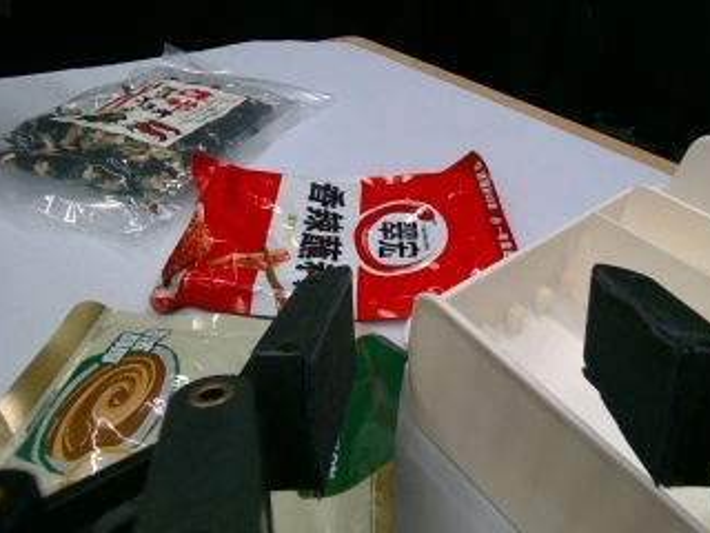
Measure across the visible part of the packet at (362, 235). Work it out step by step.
Real size ≈ 20.0 cm
Edge pixels: (182, 237), (510, 234)
Apparent size = √((510 - 182)² + (237 - 234)²) = 328 px
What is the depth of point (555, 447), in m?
0.139
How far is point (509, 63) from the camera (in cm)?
163.1
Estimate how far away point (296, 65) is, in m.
0.576
